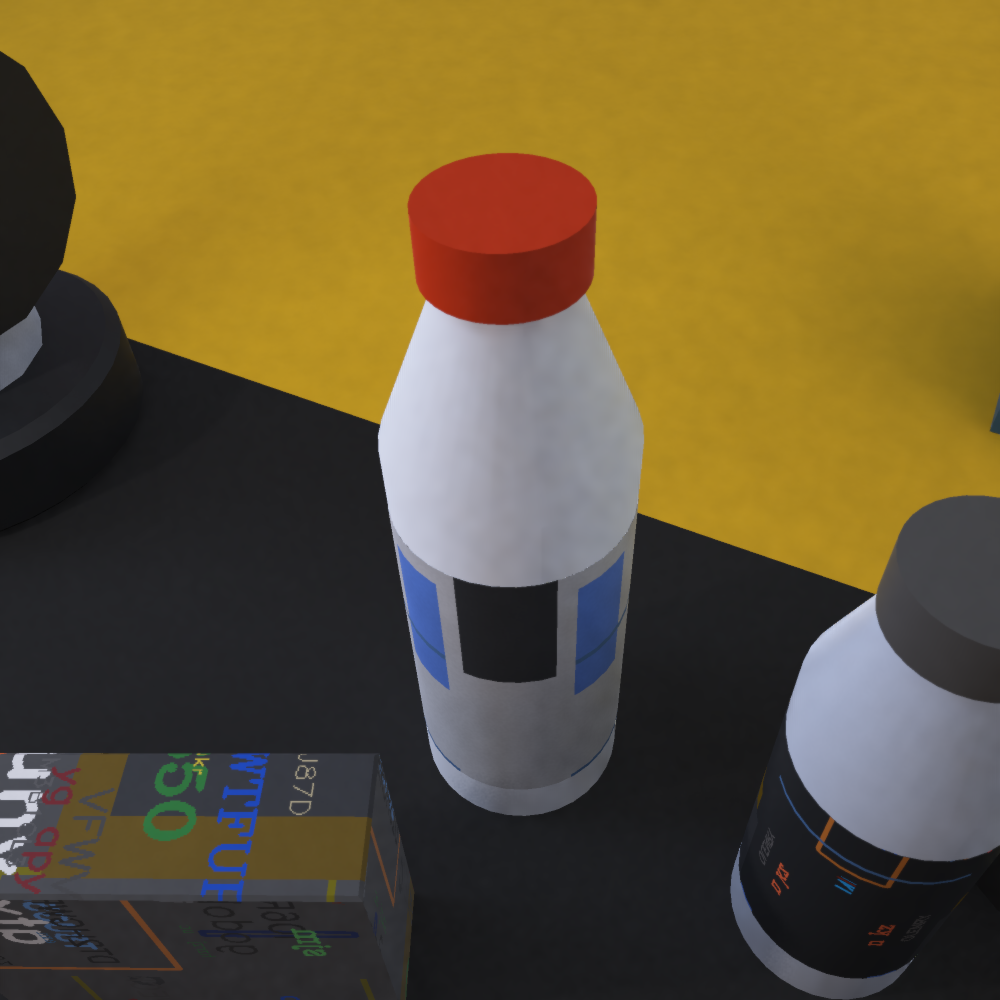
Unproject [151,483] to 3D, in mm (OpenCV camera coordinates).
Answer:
(-122, -6, 348)

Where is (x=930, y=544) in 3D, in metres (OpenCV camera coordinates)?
(0.065, 0.007, 0.151)

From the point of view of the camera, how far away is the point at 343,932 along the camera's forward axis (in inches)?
7.37

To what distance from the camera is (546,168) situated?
163 mm

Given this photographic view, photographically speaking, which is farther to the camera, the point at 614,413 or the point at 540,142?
the point at 540,142

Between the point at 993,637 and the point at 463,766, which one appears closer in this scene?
the point at 993,637

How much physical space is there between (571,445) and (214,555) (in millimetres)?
187

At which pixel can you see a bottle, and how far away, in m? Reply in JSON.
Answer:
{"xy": [512, 484], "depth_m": 0.172}

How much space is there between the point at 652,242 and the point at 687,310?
204mm

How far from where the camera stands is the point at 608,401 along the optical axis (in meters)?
0.176

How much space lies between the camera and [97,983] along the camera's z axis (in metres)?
0.213

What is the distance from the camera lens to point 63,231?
310mm

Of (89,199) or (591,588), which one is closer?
(591,588)

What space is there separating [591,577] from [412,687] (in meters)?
0.111

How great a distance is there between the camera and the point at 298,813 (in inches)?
7.35

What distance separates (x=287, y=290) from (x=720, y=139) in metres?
0.939

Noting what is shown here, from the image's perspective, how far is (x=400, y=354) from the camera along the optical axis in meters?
1.577

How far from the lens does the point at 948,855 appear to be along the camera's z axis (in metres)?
0.169
